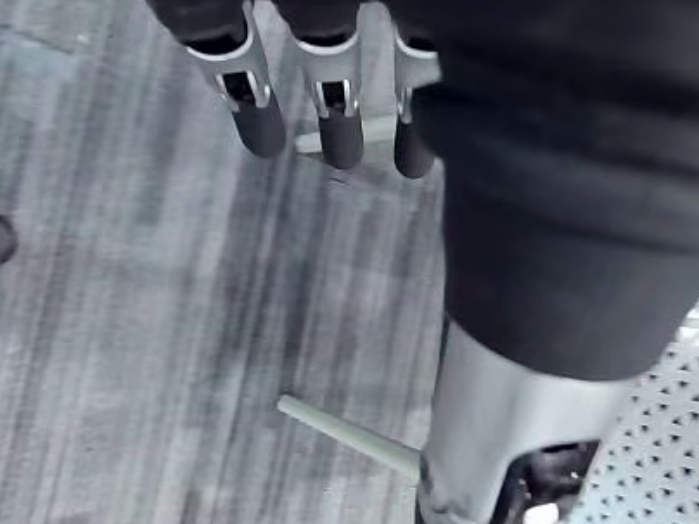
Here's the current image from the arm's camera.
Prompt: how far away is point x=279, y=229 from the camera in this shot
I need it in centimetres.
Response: 69 centimetres.

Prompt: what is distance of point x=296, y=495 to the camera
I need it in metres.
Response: 0.72 metres.

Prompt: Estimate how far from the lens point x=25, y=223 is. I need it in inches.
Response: 22 inches.

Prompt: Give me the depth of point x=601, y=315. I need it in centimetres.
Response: 7 centimetres.

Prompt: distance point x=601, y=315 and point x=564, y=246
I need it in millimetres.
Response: 12 millimetres.

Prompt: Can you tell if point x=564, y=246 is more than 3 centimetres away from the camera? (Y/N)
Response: Y.

